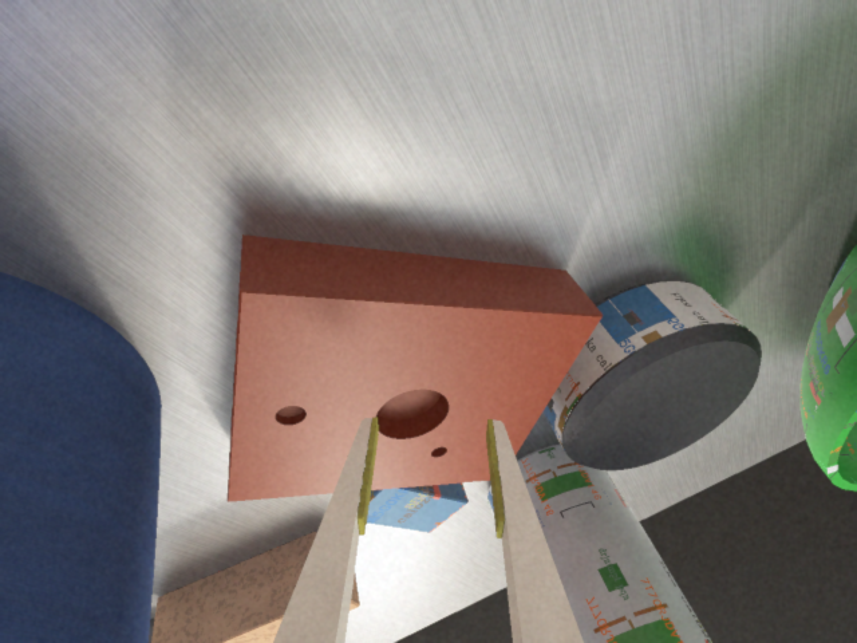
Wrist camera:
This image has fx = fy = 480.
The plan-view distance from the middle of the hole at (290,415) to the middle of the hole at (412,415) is 40 millimeters.
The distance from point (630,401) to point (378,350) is 99 millimeters.
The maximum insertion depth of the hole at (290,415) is 3 millimeters.
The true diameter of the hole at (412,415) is 26 millimeters.
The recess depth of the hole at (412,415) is 9 millimeters.
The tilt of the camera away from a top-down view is 44°.
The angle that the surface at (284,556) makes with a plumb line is 0°.
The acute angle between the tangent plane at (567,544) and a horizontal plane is 90°.
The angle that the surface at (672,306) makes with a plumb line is 0°.
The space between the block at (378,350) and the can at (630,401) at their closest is 8 millimeters.
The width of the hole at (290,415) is 9 millimeters.
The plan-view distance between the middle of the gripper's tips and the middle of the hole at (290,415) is 41 millimeters.
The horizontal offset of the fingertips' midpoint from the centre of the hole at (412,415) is 29 millimeters.
